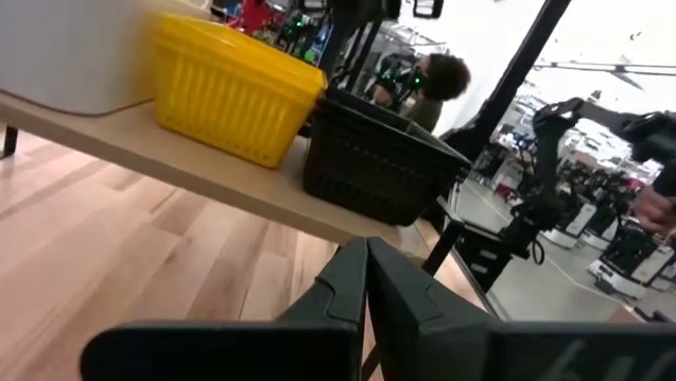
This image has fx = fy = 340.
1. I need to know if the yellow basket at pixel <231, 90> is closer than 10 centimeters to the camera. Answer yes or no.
No
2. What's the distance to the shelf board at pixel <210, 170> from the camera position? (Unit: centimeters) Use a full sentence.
The shelf board at pixel <210, 170> lies at roughly 22.6 centimeters from the camera.
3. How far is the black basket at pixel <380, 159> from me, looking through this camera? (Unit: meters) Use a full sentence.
The black basket at pixel <380, 159> has a depth from the camera of 0.241 meters.
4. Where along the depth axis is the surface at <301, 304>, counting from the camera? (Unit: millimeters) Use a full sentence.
Relative to the camera, the surface at <301, 304> sits at a depth of 64 millimeters.
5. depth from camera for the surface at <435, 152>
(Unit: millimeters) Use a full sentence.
From the lens, the surface at <435, 152> is about 231 millimeters away.
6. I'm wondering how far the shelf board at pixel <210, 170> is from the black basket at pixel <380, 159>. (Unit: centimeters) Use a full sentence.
The vector from the black basket at pixel <380, 159> to the shelf board at pixel <210, 170> has a length of 11.5 centimeters.
